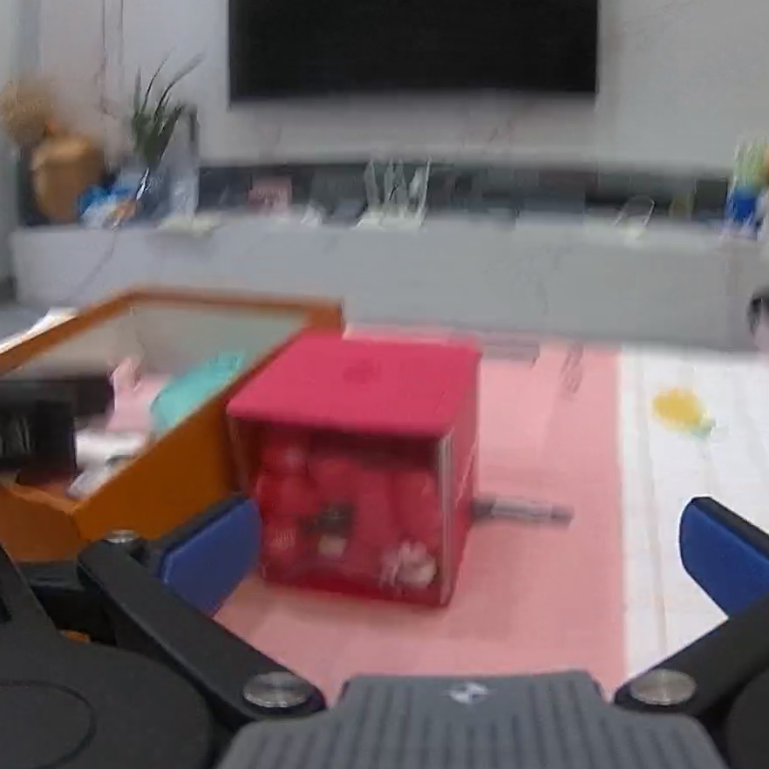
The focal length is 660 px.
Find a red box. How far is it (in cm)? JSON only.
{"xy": [353, 440], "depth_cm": 32.7}
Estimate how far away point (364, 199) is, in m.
2.118
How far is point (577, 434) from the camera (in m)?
0.539
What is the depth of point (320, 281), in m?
1.989
